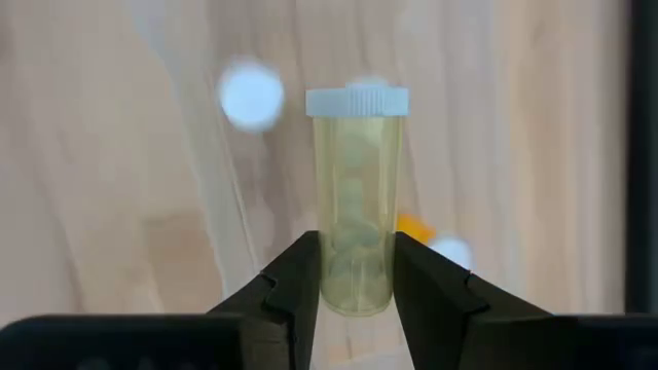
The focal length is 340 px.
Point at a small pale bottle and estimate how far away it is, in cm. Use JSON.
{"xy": [358, 195], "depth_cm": 8.7}
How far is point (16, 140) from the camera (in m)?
0.190
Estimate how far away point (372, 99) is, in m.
0.077
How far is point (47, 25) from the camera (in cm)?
18.3
